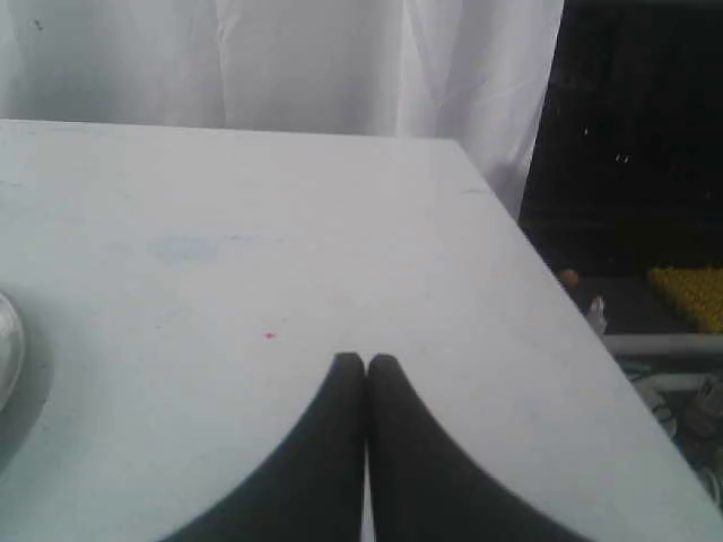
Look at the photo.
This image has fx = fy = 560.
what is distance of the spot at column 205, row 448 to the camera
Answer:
0.316 meters
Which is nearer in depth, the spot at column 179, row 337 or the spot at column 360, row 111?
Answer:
The spot at column 179, row 337
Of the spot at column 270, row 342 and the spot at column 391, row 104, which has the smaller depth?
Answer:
The spot at column 270, row 342
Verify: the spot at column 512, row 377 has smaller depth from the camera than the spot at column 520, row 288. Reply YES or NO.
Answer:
YES
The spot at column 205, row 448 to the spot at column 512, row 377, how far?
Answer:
0.211 meters
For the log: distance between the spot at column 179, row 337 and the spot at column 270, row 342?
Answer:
0.063 meters
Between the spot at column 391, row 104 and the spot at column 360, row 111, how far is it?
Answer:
0.043 meters
